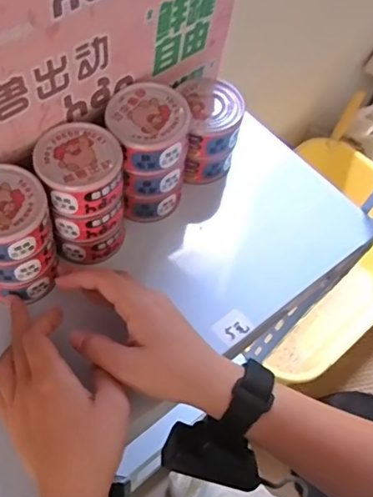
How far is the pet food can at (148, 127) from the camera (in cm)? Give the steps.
Endpoints: (147, 81), (147, 173)
True span: about 7.2 cm
Apparent span = 173 - 81 = 92 px
Focal length: about 500 px
Distance = focal length * true span / apparent span = 500 * 7.2 / 92 = 39.1 cm
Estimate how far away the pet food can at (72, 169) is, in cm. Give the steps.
Endpoints: (77, 122), (77, 217)
True span: about 7.1 cm
Apparent span = 217 - 122 = 95 px
Distance = focal length * true span / apparent span = 500 * 7.1 / 95 = 37.4 cm
